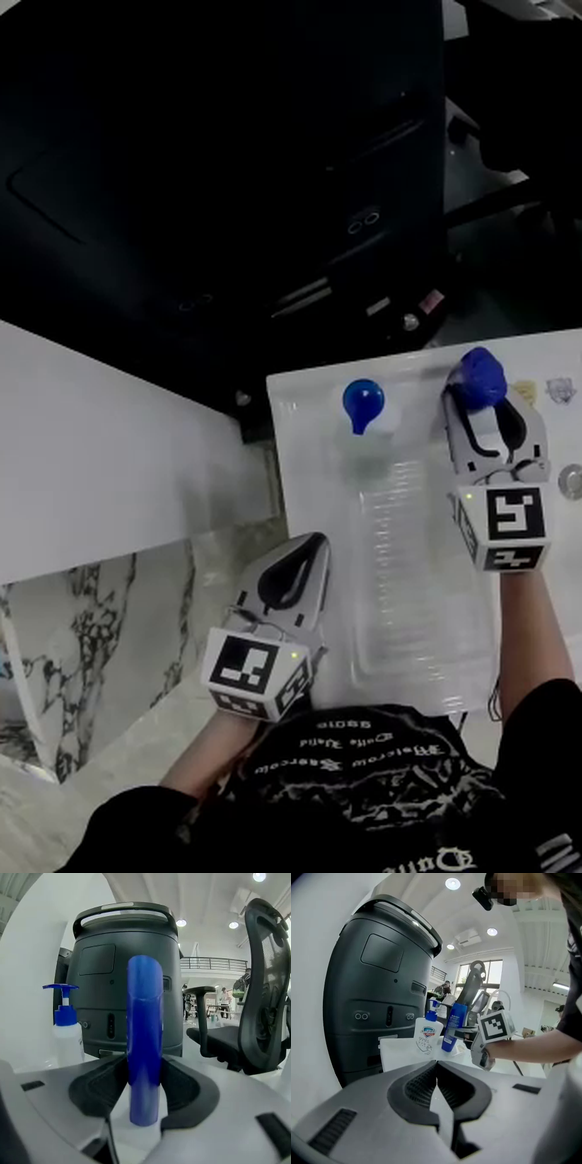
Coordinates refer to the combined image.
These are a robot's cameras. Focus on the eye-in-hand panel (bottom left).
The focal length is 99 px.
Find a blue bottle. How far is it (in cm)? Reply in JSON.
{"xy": [145, 1035], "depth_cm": 7.1}
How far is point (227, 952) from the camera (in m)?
4.39
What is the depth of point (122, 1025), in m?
0.34
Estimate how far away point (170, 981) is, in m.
0.36
